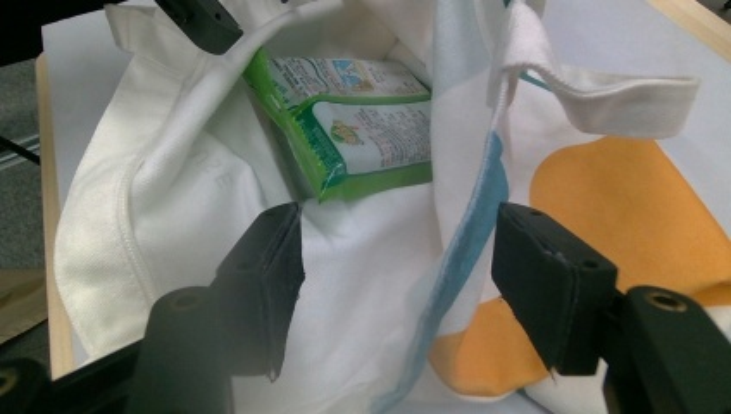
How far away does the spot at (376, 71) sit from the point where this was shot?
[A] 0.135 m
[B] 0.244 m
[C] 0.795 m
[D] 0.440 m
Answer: B
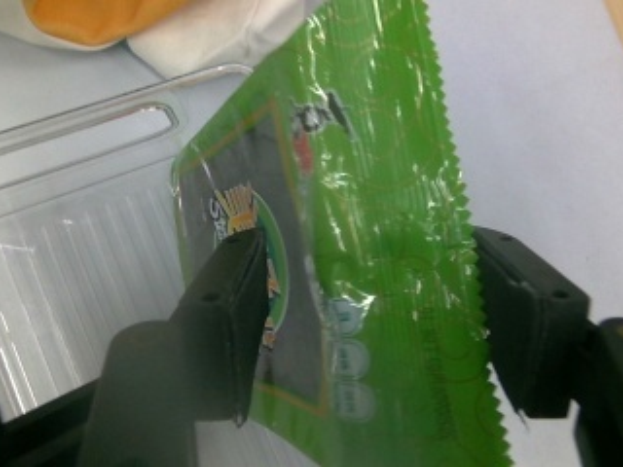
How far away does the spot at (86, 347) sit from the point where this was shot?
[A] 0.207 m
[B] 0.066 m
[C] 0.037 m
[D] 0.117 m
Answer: A
